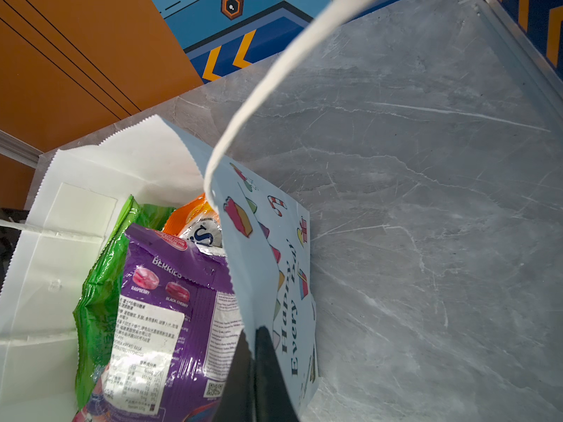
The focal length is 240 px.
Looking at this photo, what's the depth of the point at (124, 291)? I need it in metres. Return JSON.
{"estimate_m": 0.143}
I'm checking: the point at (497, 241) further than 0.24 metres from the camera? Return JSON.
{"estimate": true}
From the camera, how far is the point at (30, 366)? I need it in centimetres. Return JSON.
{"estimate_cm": 16.4}
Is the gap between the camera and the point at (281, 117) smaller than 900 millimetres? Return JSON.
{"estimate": true}
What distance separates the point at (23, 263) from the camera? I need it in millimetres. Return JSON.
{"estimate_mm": 158}
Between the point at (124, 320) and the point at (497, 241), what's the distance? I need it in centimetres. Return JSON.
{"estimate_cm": 40.4}
